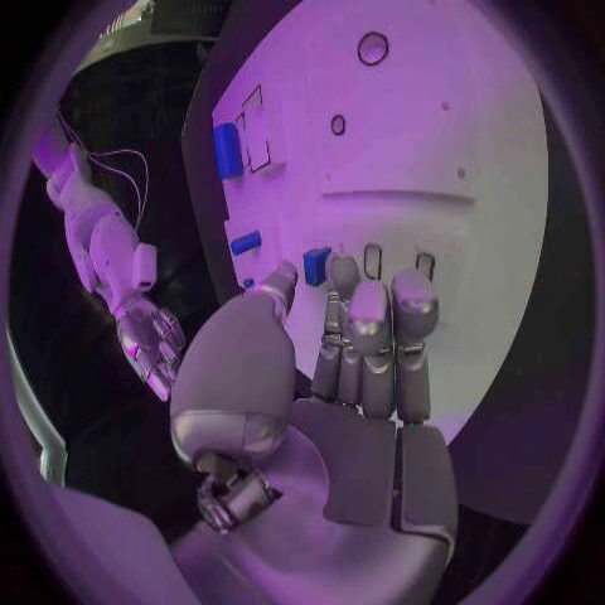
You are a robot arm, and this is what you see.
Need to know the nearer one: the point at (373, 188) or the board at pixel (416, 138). The board at pixel (416, 138)
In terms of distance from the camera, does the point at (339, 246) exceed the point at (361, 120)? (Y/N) Y
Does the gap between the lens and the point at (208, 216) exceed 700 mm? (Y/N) N
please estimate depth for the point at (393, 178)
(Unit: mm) About 88 mm
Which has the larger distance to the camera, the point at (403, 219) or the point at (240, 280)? The point at (240, 280)
